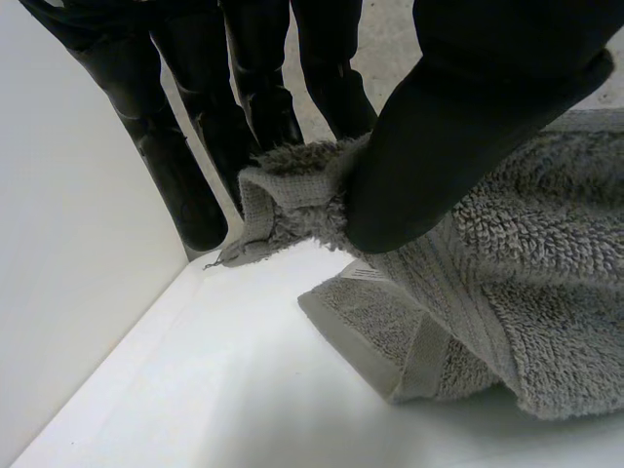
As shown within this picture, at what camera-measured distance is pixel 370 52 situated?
24.45 inches

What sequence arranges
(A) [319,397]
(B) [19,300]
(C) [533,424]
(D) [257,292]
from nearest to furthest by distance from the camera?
(C) [533,424], (A) [319,397], (B) [19,300], (D) [257,292]

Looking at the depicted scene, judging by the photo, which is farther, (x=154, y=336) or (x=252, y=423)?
(x=154, y=336)

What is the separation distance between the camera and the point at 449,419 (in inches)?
7.89

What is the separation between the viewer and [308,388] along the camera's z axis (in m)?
0.259

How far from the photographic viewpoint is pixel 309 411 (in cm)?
23.8

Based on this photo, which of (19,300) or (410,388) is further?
(19,300)

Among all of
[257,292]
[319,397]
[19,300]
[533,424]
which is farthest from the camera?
[257,292]

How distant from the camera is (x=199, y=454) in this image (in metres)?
0.231

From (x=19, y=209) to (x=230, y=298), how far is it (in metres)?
0.227

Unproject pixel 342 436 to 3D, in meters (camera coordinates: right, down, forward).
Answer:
(0.017, 0.111, 0.212)

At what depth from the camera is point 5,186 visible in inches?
13.73

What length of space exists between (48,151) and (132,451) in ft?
1.086

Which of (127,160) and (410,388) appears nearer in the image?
(410,388)

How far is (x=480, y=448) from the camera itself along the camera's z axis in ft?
0.592

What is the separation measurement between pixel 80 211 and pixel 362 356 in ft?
1.201

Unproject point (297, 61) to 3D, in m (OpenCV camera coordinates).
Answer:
(-0.025, -0.287, 0.623)

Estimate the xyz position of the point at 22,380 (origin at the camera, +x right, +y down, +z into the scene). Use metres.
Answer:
(-0.239, 0.119, 0.313)

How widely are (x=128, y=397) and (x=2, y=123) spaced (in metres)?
0.286

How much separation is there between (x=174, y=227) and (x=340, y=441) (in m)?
0.549

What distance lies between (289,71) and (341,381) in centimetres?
52.9

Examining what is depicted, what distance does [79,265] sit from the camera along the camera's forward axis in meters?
0.414

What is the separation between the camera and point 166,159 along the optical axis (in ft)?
0.399
